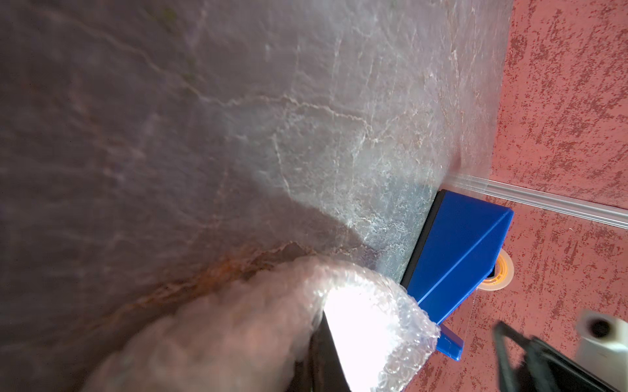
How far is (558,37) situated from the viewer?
0.947ft

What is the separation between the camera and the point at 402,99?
0.423 ft

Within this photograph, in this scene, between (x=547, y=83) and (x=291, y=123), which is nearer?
(x=291, y=123)

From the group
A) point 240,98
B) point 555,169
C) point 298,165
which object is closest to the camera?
point 240,98

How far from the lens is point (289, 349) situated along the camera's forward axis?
64mm

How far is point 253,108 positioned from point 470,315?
2.616ft

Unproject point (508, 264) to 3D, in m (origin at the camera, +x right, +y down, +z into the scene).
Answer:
(0.195, 0.066, 0.218)

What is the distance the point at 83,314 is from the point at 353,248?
0.379 feet

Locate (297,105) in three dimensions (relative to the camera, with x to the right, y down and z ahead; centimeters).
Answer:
(-0.5, -2.8, 7.5)

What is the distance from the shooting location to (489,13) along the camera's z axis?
20.6 centimetres

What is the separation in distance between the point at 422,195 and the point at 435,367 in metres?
0.654

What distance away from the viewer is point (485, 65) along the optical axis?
0.247 m

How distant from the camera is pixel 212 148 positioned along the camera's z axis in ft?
0.192

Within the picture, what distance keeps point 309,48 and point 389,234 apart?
0.467 ft

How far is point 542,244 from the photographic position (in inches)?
23.28

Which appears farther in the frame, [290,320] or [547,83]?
[547,83]

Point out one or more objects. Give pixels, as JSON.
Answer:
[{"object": "wrap", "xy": [367, 326]}]

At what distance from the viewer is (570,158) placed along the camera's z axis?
17.80 inches
